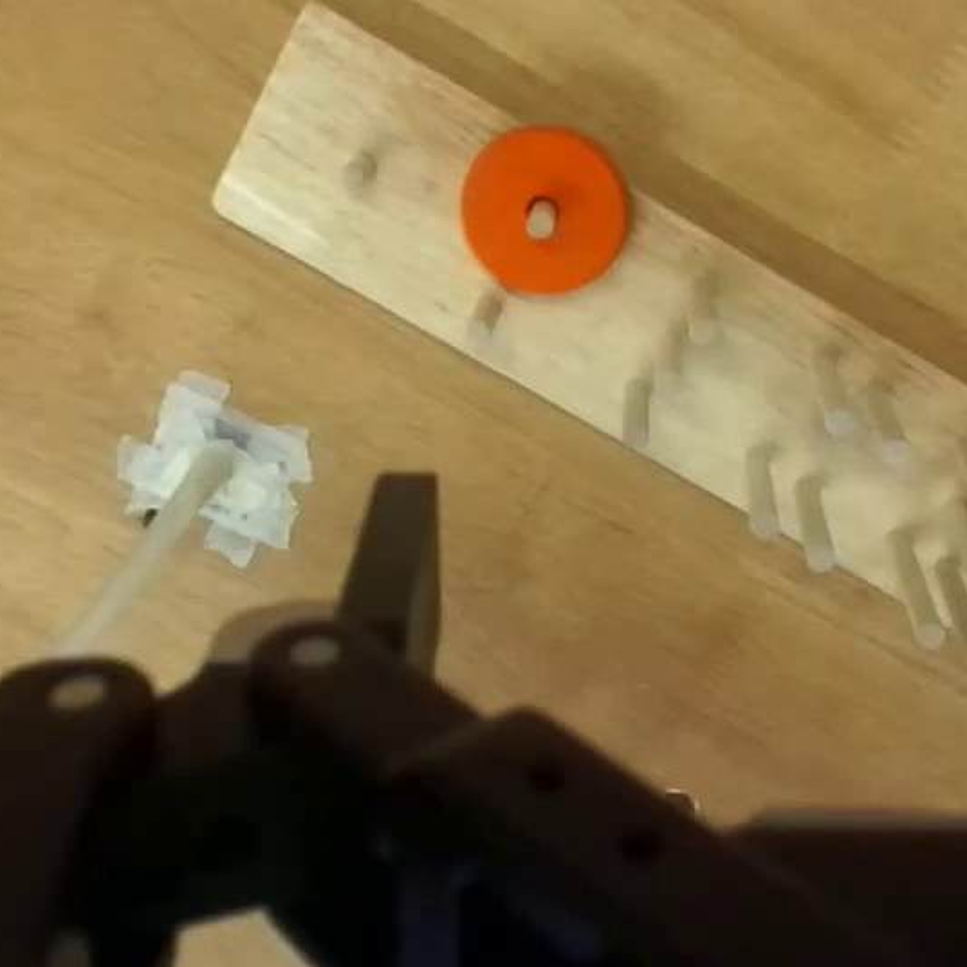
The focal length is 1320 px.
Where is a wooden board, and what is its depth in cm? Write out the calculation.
Pixel: (561, 350)
Endpoints: (602, 431), (719, 239)
Size in pixels = sqrt((719 - 602)**2 + (431 - 239)**2) = 225 px
Physical size ~ 5.4 cm
Depth = focal length * physical size / size in pixels = 1320 * 5.4 / 225 = 31.7 cm
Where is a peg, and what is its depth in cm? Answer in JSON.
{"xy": [542, 221], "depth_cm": 28.5}
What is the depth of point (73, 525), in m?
0.347
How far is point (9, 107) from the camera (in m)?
0.310
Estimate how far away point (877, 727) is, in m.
0.347
